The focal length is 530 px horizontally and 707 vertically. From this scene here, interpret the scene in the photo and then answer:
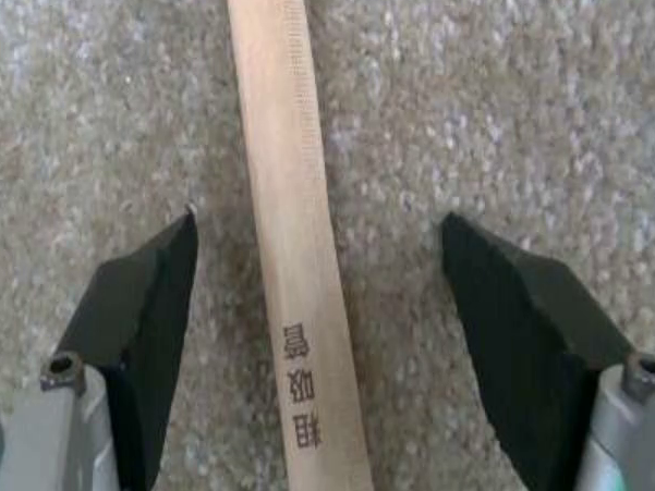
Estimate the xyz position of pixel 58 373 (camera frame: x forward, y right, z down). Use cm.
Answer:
(7.7, -4.1, 1.5)

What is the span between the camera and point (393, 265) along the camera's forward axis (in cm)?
13.5

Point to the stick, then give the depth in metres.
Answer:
[293, 225], 0.126 metres

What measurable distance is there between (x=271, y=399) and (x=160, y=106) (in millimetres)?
65

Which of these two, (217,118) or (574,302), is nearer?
(574,302)

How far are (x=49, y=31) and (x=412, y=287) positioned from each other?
11.3 cm

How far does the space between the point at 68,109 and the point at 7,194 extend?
0.082 feet

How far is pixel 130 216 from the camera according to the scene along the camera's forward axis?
5.37 inches

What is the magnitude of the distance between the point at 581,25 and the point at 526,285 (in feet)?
0.199

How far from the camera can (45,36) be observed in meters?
0.143

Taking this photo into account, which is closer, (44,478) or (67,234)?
(44,478)

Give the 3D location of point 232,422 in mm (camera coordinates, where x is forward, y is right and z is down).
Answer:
(134, -25, 34)

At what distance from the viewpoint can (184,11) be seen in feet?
0.462

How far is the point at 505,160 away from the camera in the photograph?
130 millimetres

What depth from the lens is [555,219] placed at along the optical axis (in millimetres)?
128

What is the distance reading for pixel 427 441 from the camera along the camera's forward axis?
13.3cm

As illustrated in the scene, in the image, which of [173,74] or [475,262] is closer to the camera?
[475,262]

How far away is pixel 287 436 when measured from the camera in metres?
0.122
